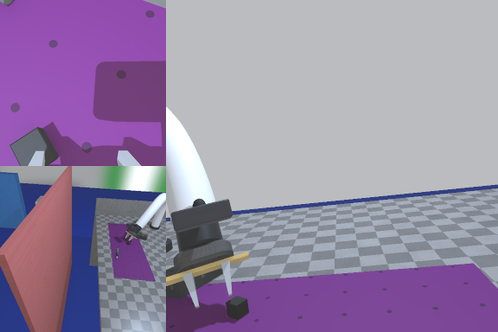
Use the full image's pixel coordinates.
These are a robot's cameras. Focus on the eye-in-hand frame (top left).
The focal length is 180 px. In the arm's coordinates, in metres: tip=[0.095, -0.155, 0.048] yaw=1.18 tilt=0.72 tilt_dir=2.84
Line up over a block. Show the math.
Block: at (33, 144)
Going straight down, the gripper lands at: (80, 151)
Error right in the image ≈ -0.027 m
Error up in the image ≈ 0.005 m
Image right, in the arm's axes = (cos(yaw), sin(yaw)) = (cos(1.18), sin(1.18)) = (0.381, 0.925)
Image up, in the arm's axes = (-sin(yaw), cos(yaw)) = (-0.925, 0.381)
Move = error right × image right + error up × image up = -0.027 × (0.381, 0.925) + 0.005 × (-0.925, 0.381) = (-0.015, -0.023) m
Goal = tip + move = (0.095, -0.155) + (-0.015, -0.023) = (0.080, -0.178) m
Length of the move = √((-0.015)² + (-0.023)²) = 0.027 m
Lined up before moving (within 0.02 m)? 0.027 ≥ 0.02, so no
